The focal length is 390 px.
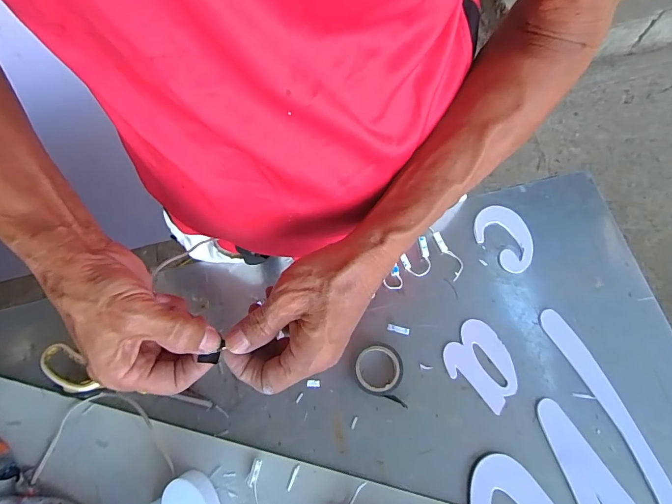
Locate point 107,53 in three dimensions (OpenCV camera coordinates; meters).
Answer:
(-0.125, -0.108, 0.211)

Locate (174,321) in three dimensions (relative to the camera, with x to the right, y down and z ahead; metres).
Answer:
(-0.105, 0.045, 0.253)

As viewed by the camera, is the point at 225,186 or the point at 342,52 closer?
the point at 342,52

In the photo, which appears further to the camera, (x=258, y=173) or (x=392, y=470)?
(x=392, y=470)

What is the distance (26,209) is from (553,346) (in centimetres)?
51.6

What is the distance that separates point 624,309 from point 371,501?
0.369 meters

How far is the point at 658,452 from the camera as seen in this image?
0.413 metres

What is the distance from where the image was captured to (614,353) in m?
0.444

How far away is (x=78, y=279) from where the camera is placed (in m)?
0.242

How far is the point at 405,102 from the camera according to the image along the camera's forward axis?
0.270 m

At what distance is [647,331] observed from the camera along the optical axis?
0.456 metres

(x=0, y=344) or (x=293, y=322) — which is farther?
(x=0, y=344)

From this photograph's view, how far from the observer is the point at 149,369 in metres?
0.268

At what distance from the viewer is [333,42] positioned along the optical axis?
8.82 inches

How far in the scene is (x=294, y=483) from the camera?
0.406 m

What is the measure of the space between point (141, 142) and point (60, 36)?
8.1 cm

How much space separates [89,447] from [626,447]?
0.576 m

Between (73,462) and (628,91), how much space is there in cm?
198.3

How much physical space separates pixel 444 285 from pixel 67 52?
412 mm

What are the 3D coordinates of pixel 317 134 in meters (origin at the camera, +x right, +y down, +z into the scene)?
(-0.011, -0.073, 0.240)

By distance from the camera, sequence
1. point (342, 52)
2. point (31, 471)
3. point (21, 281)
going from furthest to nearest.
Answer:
1. point (21, 281)
2. point (31, 471)
3. point (342, 52)

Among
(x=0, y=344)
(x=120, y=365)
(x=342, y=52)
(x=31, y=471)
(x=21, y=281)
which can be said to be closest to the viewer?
(x=342, y=52)

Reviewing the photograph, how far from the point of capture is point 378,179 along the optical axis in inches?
11.11
